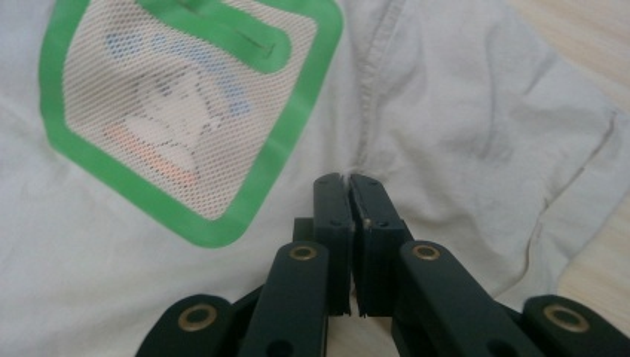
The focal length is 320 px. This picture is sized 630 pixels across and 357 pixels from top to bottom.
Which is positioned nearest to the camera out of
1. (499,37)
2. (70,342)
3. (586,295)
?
(70,342)

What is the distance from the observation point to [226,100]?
124mm

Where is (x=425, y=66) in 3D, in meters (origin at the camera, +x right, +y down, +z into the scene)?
(0.048, -0.048, 0.138)

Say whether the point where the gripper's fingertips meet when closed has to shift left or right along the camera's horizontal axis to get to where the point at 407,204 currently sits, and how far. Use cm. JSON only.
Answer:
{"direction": "right", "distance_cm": 2.5}

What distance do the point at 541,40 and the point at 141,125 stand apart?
0.582ft

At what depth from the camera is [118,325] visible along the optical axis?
0.316 ft

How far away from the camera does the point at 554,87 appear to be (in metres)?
0.137

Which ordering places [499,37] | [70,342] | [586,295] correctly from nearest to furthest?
1. [70,342]
2. [586,295]
3. [499,37]

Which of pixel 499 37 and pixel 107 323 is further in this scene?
pixel 499 37

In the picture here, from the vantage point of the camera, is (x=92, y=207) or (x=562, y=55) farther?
(x=562, y=55)

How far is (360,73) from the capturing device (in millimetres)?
133

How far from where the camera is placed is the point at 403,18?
14.2 centimetres

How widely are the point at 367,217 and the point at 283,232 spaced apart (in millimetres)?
40

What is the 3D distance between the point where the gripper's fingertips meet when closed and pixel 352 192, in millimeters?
18

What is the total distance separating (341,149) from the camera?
12.3 cm

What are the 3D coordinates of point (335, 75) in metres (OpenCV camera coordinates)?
(0.008, -0.042, 0.132)

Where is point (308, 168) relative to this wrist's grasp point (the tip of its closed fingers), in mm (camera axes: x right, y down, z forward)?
(-11, -10, 7)

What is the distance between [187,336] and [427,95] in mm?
120

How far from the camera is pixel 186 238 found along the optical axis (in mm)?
110

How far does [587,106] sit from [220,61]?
15.2 centimetres

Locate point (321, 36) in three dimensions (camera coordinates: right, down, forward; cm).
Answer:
(0.3, -6.0, 13.6)

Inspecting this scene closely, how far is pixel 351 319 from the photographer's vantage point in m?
0.117

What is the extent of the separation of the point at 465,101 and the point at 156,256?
0.422 feet

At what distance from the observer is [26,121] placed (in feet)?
0.385

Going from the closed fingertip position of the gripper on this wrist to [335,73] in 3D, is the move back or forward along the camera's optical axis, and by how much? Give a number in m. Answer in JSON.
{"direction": "forward", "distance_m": 0.020}

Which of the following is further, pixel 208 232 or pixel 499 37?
pixel 499 37

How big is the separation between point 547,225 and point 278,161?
0.100 meters
